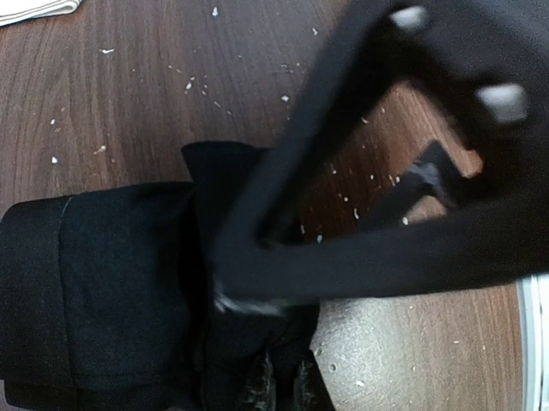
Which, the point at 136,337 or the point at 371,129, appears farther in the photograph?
the point at 371,129

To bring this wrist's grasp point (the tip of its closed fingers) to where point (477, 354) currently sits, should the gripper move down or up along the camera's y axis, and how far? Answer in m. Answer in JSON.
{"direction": "down", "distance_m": 0.042}

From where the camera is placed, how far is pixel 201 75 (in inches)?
5.22

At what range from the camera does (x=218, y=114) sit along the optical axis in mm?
131

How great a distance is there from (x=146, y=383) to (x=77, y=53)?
0.547 ft

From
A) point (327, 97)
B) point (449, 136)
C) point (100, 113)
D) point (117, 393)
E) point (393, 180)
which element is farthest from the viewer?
point (449, 136)

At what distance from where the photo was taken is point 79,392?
0.249 feet

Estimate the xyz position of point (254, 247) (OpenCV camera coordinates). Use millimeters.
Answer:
(-6, 7, 63)

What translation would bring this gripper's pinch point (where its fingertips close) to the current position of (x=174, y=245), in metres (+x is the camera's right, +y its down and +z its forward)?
(-0.042, -0.041, 0.012)

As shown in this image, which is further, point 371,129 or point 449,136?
point 449,136

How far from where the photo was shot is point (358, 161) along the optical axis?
0.483 ft

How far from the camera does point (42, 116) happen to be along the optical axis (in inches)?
4.13

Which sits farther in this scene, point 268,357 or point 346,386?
point 346,386

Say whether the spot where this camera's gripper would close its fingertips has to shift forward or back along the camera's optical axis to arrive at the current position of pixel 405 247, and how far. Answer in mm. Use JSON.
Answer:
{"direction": "back", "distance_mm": 53}

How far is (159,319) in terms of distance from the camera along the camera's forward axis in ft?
0.308

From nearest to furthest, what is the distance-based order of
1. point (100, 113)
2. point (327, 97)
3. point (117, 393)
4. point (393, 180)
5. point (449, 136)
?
point (327, 97), point (117, 393), point (100, 113), point (393, 180), point (449, 136)

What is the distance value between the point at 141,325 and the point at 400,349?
0.409 ft

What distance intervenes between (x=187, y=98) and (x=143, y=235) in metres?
0.071

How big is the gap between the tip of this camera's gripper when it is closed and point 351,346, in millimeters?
47

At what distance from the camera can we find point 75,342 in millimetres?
79

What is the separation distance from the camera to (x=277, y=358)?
0.086 meters

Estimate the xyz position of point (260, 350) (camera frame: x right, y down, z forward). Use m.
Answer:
(-0.008, 0.047, 0.093)

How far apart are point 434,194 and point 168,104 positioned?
12.6 centimetres

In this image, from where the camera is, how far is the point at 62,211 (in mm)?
92

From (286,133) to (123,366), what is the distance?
9.6 cm

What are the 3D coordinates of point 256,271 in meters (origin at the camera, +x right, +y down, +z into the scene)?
(-0.005, 0.013, 0.062)

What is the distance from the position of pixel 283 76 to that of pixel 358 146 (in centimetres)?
5.6
